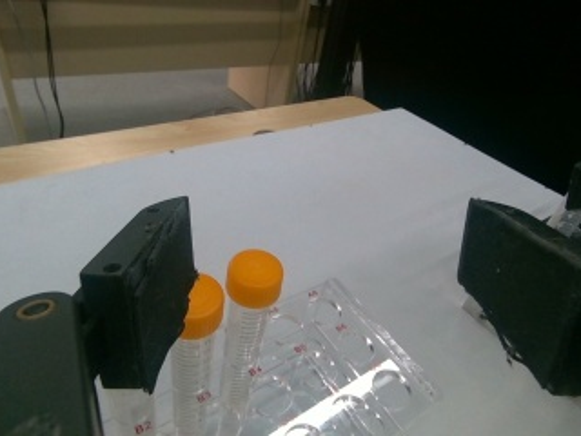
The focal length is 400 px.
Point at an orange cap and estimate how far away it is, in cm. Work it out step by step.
Location: (256, 271)
Edges: (255, 249), (255, 307)
Apparent size = 307 - 249 = 58 px
Actual size ≈ 2.2 cm
Depth = focal length × actual size / apparent size = 400 × 2.2 / 58 = 15.2 cm
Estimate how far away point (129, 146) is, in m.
0.46
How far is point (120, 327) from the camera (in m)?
0.07
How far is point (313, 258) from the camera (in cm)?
33.4
